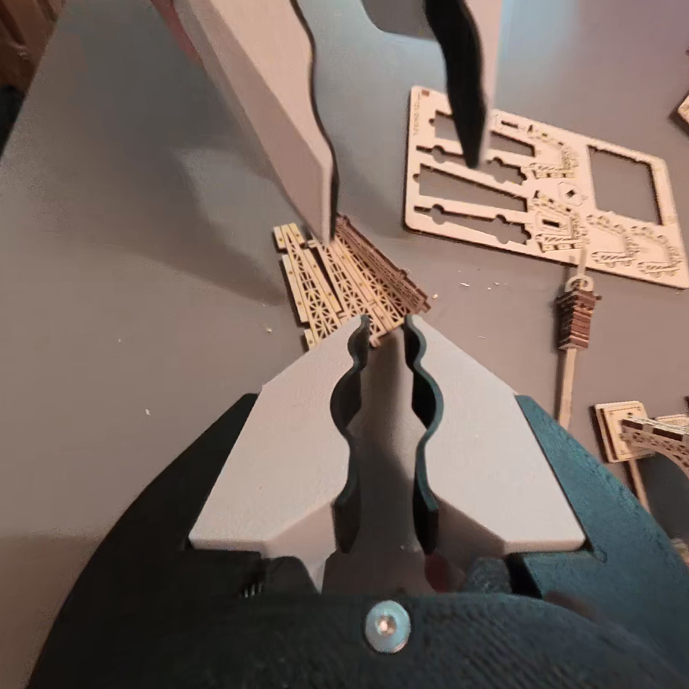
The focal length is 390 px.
How far away does the surface at (x=81, y=356) sit from the point where this was shot in centimeters? Tell me briefly.
Answer:
Around 14.2 cm.
Compute the depth of the surface at (x=441, y=288) in camera coordinates. I need it in centimeters. Tell me briefly.
Answer:
I'd say 17.4 cm.
Looking at this photo, is the surface at (x=361, y=583) or the surface at (x=603, y=397) farther from where the picture was taken? Tell me briefly.
Answer:
Looks like the surface at (x=603, y=397).
Can you see whether the surface at (x=309, y=189) or the surface at (x=221, y=10) is farther from the camera? Tell me briefly.
Answer:
The surface at (x=309, y=189) is the more distant one.
What distance is the surface at (x=12, y=289) from the camera at in centimeters? Tell me briefly.
Answer:
14.6 cm.
The surface at (x=81, y=356) and the surface at (x=441, y=288): distance in centimeters? Tell me briefly.
Answer:
They're about 13.8 cm apart.
What's the straight distance from the surface at (x=12, y=289) over to the surface at (x=221, y=10) in centimeters? Tell me briefly.
Answer:
The distance is about 11.6 cm.
Find the real distance, not the image one, between the surface at (x=361, y=583) and the surface at (x=603, y=397). I need it in centimeters. Tell me briefly.
Answer:
Best guess: 13.3 cm.
